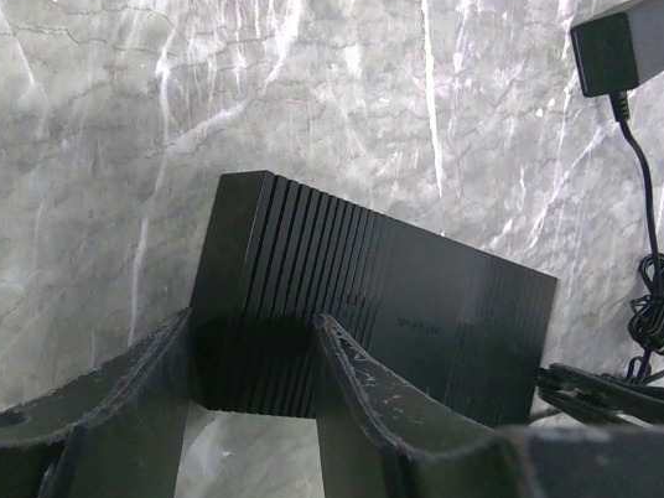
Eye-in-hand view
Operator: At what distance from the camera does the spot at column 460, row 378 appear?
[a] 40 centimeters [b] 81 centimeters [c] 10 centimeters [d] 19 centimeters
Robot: d
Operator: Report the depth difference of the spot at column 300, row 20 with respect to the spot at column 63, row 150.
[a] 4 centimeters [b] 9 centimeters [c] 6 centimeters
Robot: a
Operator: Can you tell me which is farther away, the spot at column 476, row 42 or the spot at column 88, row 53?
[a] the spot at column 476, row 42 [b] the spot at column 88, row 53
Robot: a
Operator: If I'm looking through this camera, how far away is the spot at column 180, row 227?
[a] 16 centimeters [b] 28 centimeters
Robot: a
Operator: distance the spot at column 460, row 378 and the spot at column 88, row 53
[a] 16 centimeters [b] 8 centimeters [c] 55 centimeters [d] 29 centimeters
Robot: a
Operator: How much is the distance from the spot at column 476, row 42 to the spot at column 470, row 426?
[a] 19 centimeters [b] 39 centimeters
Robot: a
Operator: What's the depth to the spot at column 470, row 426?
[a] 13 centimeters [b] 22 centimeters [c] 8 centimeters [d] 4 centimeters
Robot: c
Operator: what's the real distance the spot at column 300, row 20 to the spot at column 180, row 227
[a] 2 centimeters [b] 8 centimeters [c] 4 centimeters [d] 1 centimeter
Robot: b
